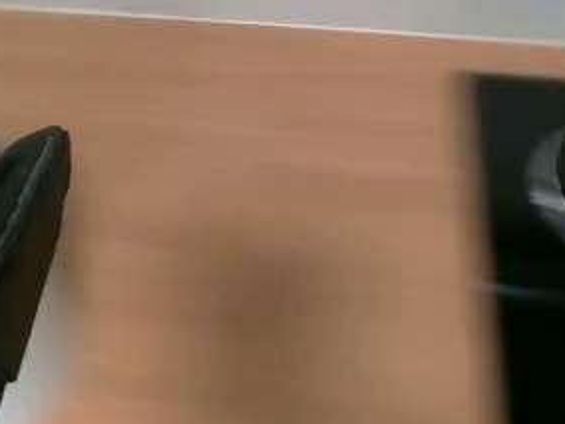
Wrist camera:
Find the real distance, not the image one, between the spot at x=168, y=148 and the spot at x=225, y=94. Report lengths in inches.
4.1 inches.
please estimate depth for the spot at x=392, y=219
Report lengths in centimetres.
62.9 centimetres.
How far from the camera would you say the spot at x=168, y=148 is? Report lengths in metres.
0.696 metres.
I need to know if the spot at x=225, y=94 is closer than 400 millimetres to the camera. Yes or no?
No.
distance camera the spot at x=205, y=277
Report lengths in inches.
22.9 inches.
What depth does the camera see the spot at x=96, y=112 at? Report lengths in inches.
29.2 inches.
